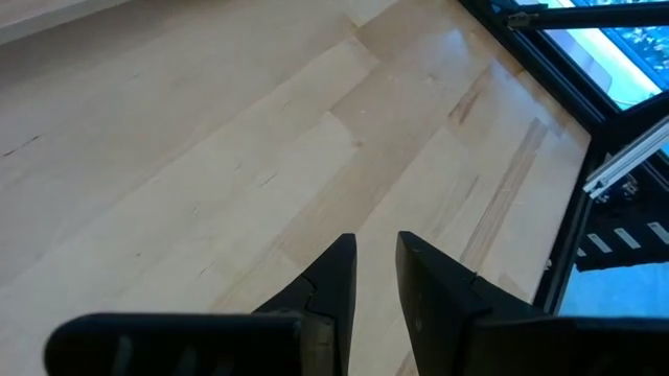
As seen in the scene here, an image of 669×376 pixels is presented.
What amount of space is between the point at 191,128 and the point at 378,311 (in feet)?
0.694

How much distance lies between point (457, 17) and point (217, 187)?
410mm

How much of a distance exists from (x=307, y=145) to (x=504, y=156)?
0.828 ft

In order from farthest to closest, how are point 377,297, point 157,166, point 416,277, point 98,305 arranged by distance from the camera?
point 377,297 > point 157,166 > point 98,305 > point 416,277

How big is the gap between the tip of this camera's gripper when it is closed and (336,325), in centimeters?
5.3

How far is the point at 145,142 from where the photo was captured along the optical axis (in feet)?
0.822

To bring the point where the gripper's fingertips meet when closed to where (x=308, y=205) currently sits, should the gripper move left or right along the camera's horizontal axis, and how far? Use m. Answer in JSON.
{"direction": "left", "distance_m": 0.034}

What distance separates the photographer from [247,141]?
0.283 metres

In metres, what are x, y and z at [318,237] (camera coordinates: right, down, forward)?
(-0.016, 0.038, 0.279)

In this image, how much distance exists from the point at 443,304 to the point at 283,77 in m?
0.296

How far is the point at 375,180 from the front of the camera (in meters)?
0.320

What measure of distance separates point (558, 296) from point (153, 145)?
16.64 inches

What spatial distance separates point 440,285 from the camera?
0.072 meters

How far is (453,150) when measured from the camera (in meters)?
0.375

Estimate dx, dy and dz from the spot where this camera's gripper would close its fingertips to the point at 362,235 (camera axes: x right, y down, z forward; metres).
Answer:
(0.011, 0.019, 0.186)

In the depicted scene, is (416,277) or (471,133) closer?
(416,277)

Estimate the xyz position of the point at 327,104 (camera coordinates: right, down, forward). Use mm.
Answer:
(-9, -84, 328)

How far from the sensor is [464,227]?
345 mm

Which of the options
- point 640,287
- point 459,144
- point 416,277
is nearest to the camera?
point 416,277

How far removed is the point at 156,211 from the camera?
0.238m

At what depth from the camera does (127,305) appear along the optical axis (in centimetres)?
21.3

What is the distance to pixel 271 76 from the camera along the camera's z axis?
31.4cm

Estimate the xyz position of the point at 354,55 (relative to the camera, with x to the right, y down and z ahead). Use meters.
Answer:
(0.019, -0.147, 0.365)

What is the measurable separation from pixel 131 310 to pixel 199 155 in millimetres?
118

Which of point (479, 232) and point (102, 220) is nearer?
point (102, 220)

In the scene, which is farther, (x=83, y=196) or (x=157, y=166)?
(x=157, y=166)

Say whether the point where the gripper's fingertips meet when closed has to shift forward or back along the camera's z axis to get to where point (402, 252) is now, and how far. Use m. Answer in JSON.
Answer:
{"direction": "back", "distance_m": 0.021}
